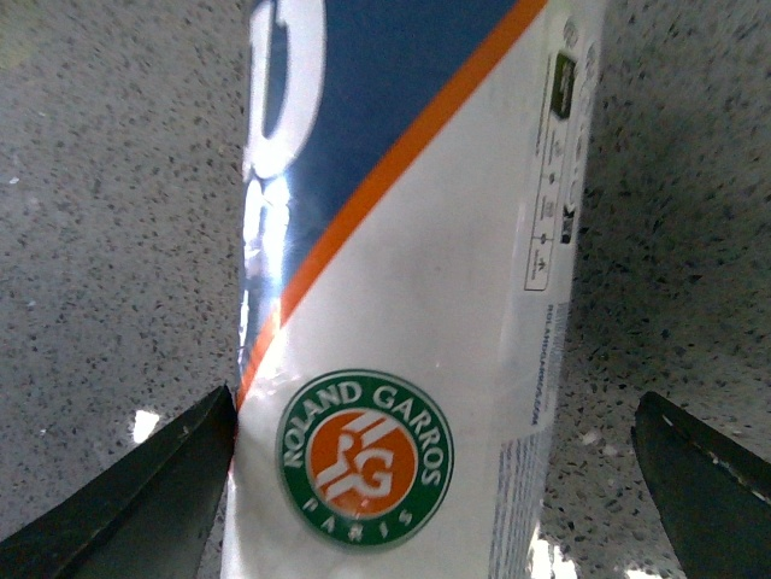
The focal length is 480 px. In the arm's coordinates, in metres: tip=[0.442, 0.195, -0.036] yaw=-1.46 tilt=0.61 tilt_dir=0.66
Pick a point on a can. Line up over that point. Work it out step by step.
Can: at (410, 241)
Where the gripper would land: (423, 403)
Offset right in the picture ≈ 0.003 m
Offset up in the picture ≈ 0.031 m
Picture right, in the arm's axes = (cos(yaw), sin(yaw)) = (cos(-1.46), sin(-1.46)) = (0.111, -0.994)
Picture up, in the arm's axes = (-sin(yaw), cos(yaw)) = (0.994, 0.111)
Move = offset right * picture right + offset up * picture up = 0.003 * (0.111, -0.994) + 0.031 * (0.994, 0.111) = (0.031, 0.000) m
Target = tip + move = (0.442, 0.195) + (0.031, 0.000) = (0.473, 0.195) m
Distance to move = sqrt(0.031^2 + 0.000^2) = 0.031 m
Lined up to begin with (within 0.02 m)? 0.031 >= 0.02, so no
